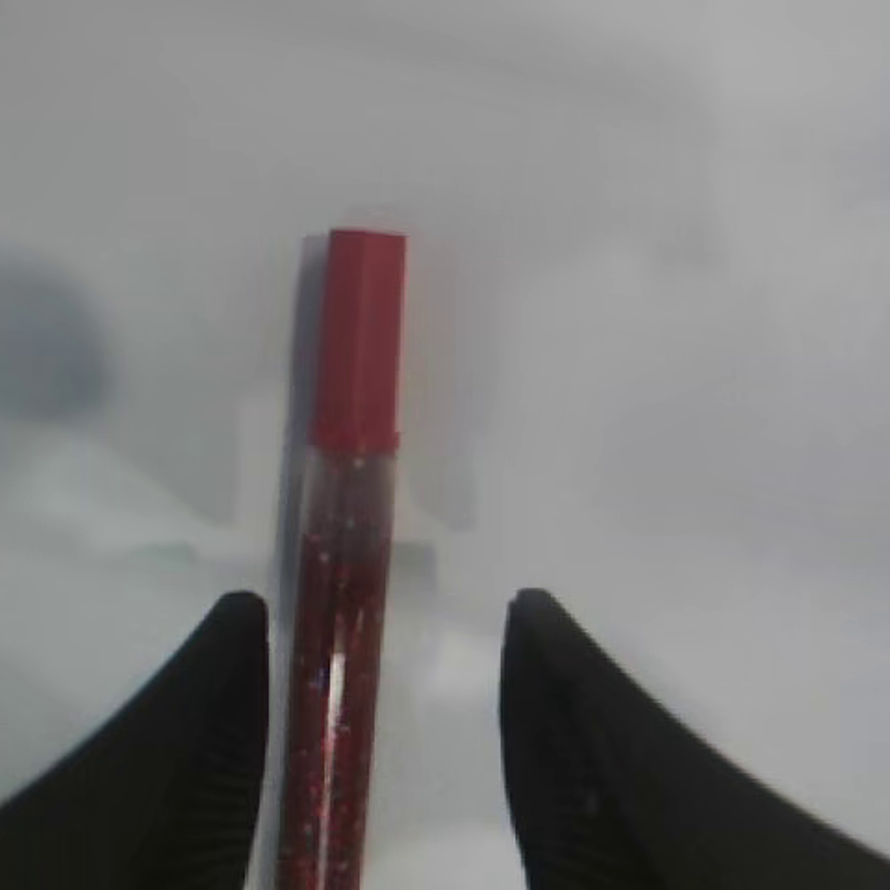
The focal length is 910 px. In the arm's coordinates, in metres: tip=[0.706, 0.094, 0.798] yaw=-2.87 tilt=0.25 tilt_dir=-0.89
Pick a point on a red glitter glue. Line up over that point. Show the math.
Red glitter glue: pixel (351, 559)
Where the gripper would land: (396, 594)
Gap right in the picture ≈ -0.006 m
Gap up in the picture ≈ 0.007 m
Picture right, in the arm's axes = (cos(yaw), sin(yaw)) = (cos(-2.87), sin(-2.87)) = (-0.963, -0.268)
Picture up, in the arm's axes = (-sin(yaw), cos(yaw)) = (0.268, -0.963)
Move = gap right * picture right + gap up * picture up = -0.006 * (-0.963, -0.268) + 0.007 * (0.268, -0.963) = (0.008, -0.005) m
Goal = tip + move = (0.706, 0.094) + (0.008, -0.005) = (0.714, 0.089) m
Length of the move = sqrt(0.008^2 + (-0.005)^2) = 0.009 m
Lined up to begin with (within 0.02 m)? 0.009 < 0.02, so yes
